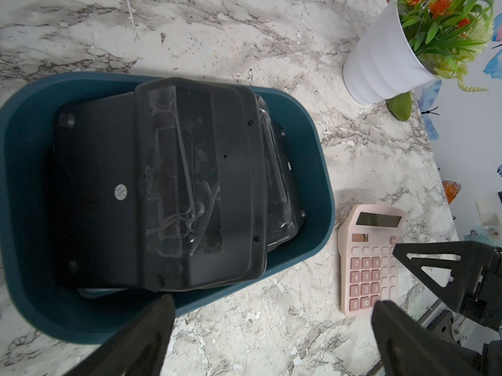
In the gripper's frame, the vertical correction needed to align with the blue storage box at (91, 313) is 5.0 centimeters down.
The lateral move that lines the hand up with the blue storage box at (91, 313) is 12.4 centimeters to the left.
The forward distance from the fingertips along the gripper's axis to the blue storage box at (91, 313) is 3.3 centimeters.
